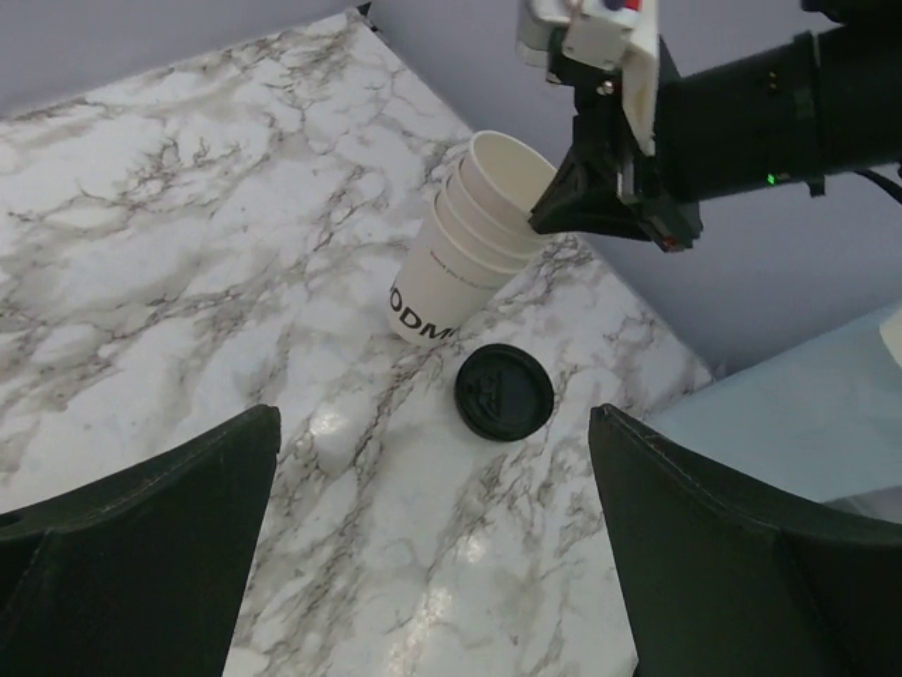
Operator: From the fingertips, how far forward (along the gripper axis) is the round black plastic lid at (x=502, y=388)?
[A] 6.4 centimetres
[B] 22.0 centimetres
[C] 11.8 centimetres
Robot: [B]
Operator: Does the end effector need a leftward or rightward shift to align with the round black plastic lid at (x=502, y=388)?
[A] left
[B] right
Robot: [B]
